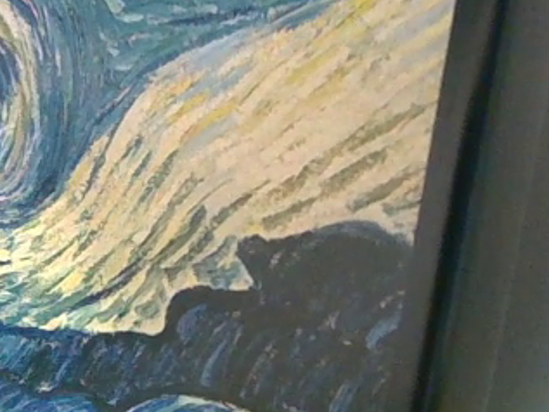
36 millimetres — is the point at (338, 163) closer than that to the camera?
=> No.
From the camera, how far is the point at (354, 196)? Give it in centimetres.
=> 7.1 centimetres.
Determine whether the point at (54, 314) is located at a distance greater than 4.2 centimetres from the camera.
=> Yes.
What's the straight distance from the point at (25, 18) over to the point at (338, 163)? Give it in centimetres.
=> 5.6 centimetres.
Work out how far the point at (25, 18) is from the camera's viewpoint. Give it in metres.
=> 0.100 metres.
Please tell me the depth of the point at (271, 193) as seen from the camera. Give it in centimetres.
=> 7.6 centimetres.
